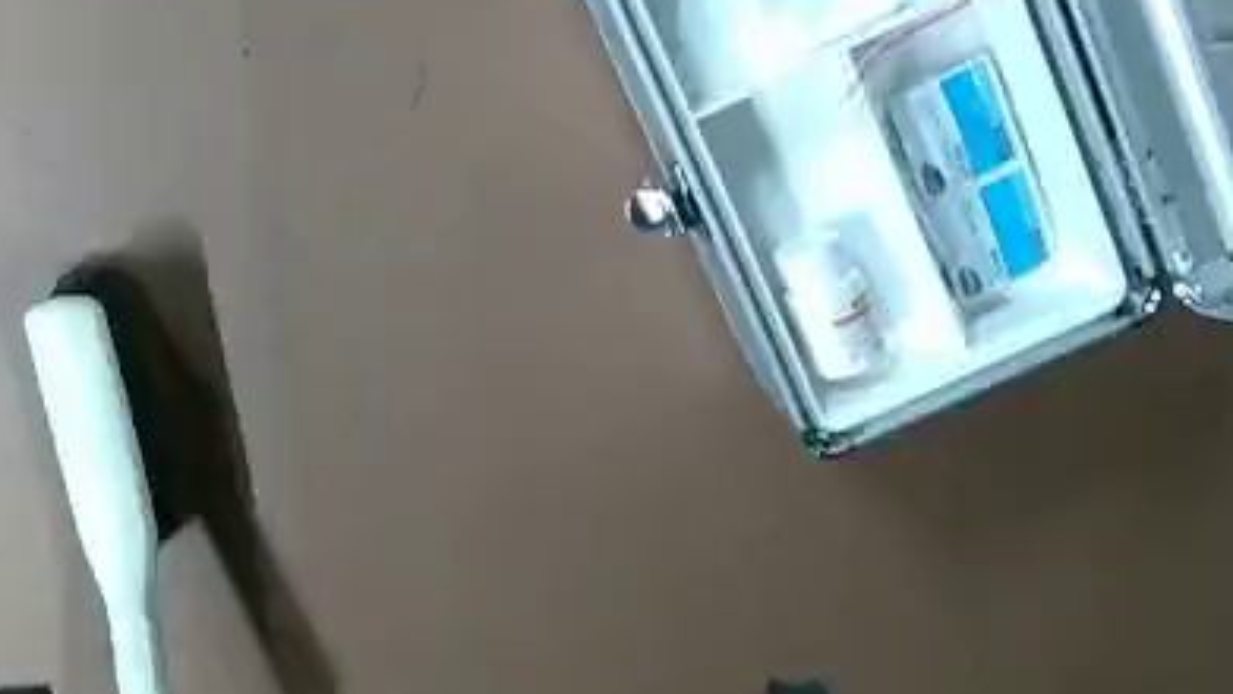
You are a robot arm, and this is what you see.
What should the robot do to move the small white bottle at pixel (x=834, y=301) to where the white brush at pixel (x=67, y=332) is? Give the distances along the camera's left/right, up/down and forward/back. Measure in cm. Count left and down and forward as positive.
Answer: [+34.3, +1.7, +6.5]
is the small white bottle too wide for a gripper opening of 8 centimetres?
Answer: Nope.
